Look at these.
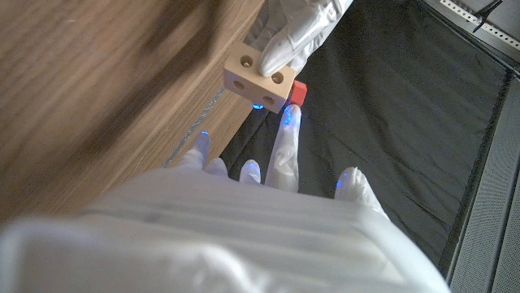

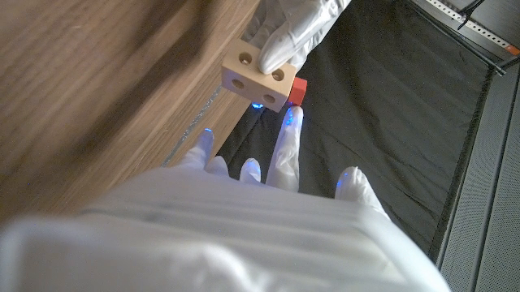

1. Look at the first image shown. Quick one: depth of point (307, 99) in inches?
26.5 inches
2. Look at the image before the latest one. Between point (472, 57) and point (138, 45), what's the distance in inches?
48.1 inches
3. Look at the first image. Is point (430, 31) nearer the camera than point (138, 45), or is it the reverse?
point (138, 45)
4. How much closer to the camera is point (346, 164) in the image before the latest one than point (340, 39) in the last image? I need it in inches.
4.7 inches
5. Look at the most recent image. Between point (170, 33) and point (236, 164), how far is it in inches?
17.2 inches
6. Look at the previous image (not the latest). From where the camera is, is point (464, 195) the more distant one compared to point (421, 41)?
no
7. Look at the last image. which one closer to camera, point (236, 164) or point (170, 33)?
point (170, 33)
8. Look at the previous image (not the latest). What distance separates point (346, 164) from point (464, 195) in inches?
17.4 inches
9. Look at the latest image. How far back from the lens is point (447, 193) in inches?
26.7 inches
